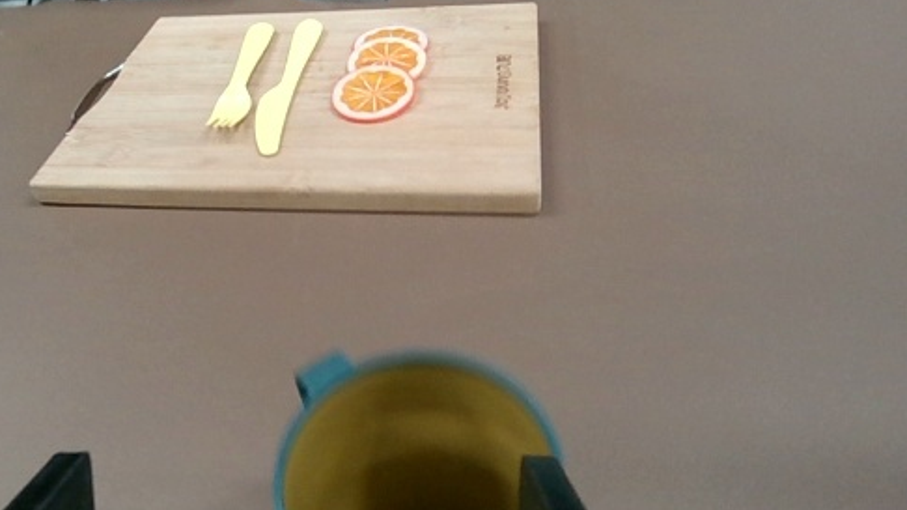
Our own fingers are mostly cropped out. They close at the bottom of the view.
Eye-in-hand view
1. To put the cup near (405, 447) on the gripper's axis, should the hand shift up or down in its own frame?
down
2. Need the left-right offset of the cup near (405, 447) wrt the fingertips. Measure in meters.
0.030 m right
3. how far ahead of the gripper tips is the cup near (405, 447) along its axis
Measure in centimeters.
9.4 cm
